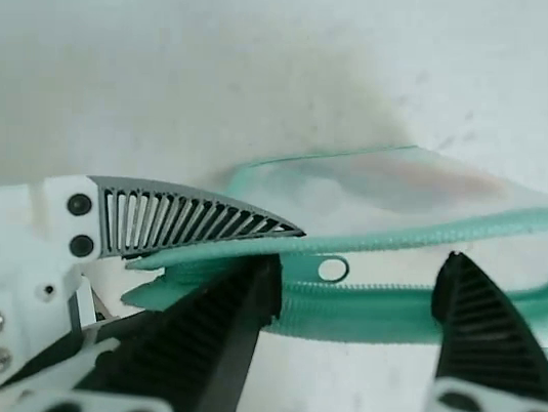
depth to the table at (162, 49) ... 29.3 cm
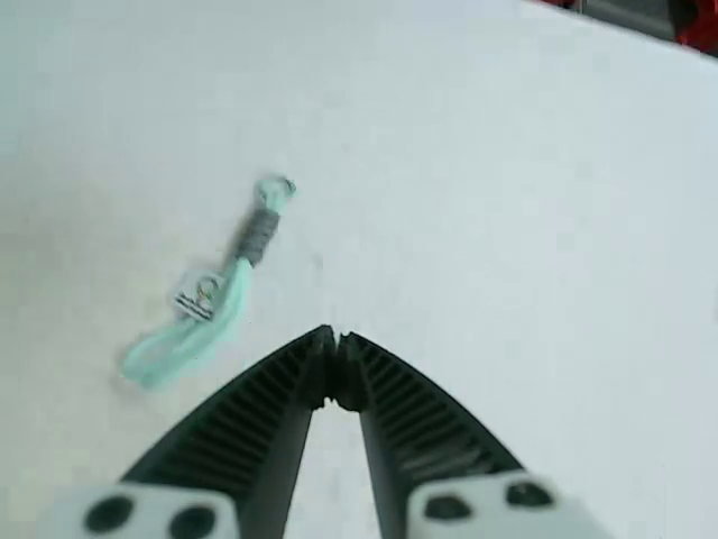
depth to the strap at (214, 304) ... 29.2 cm
